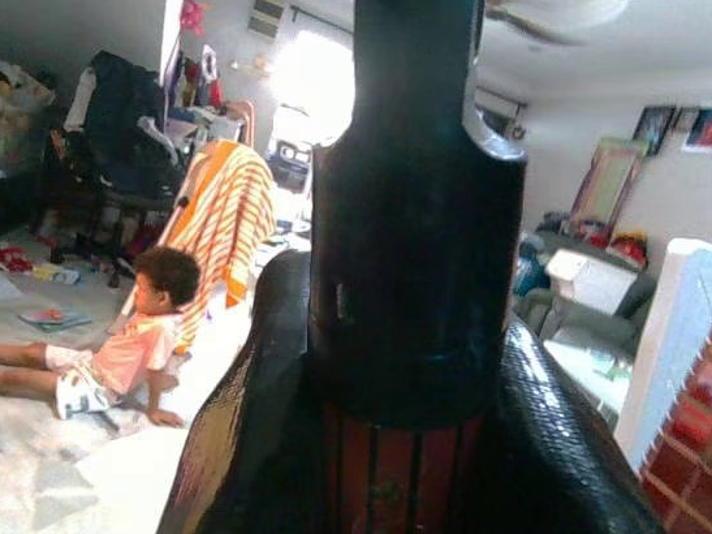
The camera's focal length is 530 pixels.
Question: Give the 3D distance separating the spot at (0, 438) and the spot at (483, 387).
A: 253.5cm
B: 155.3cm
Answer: B

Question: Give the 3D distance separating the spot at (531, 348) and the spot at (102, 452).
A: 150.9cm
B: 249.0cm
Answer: A

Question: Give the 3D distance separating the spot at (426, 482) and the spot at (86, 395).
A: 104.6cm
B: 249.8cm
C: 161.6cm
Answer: C

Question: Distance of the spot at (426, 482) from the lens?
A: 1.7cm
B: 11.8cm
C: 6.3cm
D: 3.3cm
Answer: C

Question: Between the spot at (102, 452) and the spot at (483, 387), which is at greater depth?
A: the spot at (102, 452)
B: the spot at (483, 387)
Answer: A

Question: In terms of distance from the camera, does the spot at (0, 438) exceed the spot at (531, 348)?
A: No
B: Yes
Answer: B

